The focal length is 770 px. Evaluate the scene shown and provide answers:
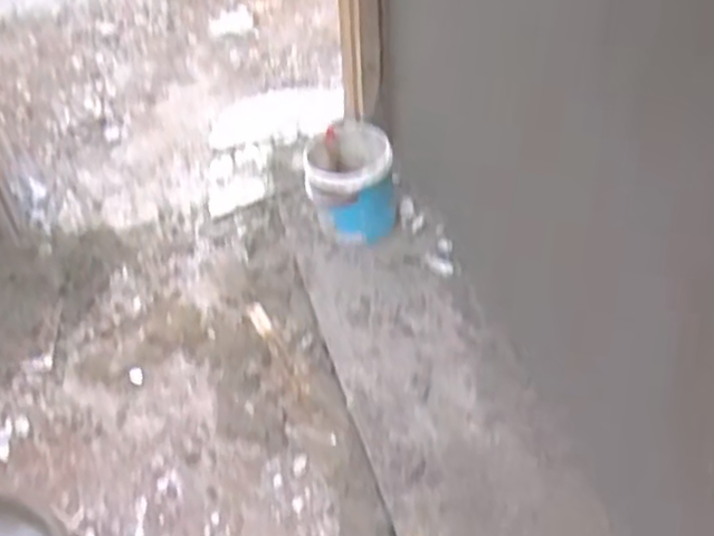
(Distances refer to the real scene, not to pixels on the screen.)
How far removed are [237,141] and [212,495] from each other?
3.097ft

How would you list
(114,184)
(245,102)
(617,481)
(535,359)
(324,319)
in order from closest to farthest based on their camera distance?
1. (617,481)
2. (535,359)
3. (324,319)
4. (114,184)
5. (245,102)

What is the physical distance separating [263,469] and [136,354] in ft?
1.198

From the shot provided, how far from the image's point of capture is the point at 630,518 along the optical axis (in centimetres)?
105.4

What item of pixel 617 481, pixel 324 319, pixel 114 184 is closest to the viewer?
pixel 617 481

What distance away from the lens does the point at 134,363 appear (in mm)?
1495

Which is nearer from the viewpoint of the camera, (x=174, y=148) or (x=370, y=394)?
(x=370, y=394)

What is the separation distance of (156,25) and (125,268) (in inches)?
42.20

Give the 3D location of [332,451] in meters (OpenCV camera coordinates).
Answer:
(-0.042, 0.317, 1.340)

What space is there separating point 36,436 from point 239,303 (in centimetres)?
44.9

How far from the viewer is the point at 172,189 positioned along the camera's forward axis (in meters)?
1.848

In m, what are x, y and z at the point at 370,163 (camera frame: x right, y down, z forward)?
(0.028, -0.217, 1.610)

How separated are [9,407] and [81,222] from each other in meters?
0.493

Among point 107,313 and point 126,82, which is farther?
point 126,82

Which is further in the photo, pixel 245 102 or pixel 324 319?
pixel 245 102

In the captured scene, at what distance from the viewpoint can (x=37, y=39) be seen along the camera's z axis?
7.903 ft

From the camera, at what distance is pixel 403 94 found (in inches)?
66.25

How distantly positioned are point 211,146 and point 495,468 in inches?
43.81

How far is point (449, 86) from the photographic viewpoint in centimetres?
153.9

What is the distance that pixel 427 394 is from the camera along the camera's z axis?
135.2 cm

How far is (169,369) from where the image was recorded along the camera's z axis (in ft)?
4.861

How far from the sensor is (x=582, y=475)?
116.7cm

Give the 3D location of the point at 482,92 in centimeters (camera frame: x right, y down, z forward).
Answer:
(24.1, -33.8, 148.3)
